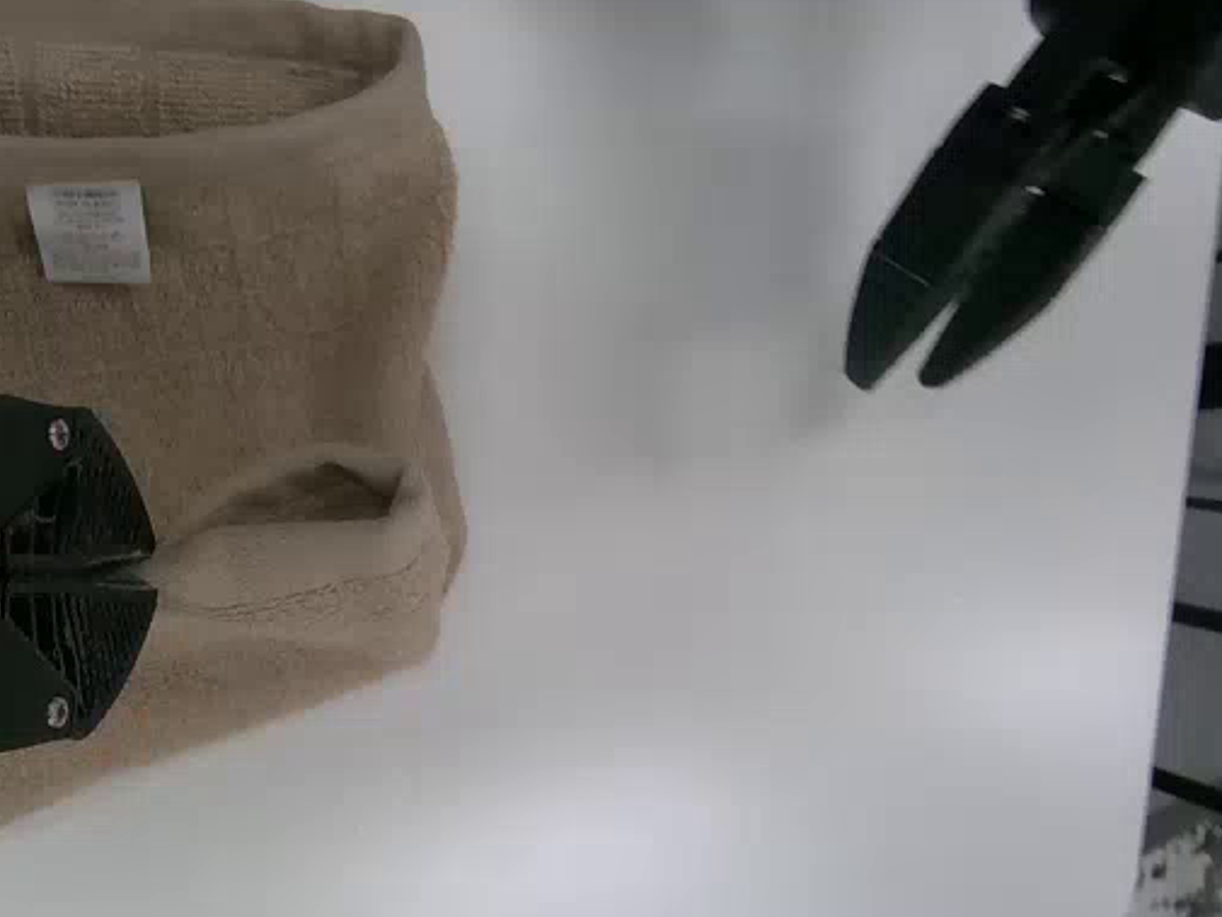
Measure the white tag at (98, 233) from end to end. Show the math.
Physical size ≈ 2.9 cm
Endpoints: (36, 236), (142, 232)
Apparent size = sqrt((142 - 36)^2 + (236 - 232)^2) = 106 px
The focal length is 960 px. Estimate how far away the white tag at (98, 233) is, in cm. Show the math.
Depth = focal length * physical size / apparent size = 960 * 2.9 / 106 = 26.3 cm
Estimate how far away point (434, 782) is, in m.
0.371
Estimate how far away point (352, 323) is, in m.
0.313
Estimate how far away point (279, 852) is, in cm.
34.6
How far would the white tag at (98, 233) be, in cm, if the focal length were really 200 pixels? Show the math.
Depth = focal length * physical size / apparent size = 200 * 2.9 / 106 = 5.5 cm
